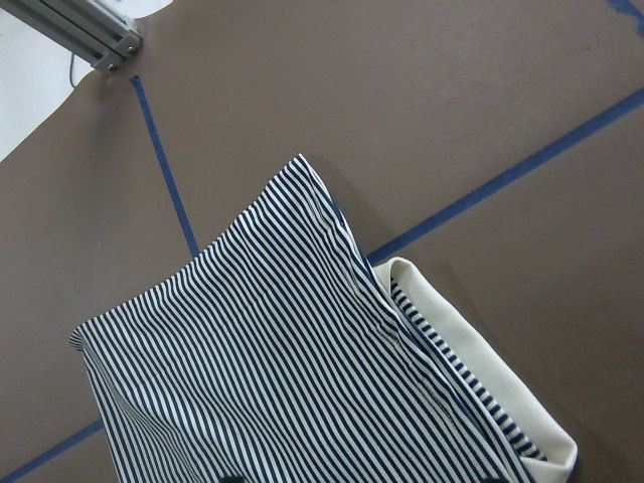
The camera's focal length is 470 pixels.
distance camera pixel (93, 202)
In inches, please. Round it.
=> 21 in
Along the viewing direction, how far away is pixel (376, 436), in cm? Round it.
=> 33 cm
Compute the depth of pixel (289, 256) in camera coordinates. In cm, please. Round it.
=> 40 cm
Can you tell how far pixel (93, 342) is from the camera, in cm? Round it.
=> 45 cm
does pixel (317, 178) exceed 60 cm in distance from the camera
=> no
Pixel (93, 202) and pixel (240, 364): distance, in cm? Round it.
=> 28 cm
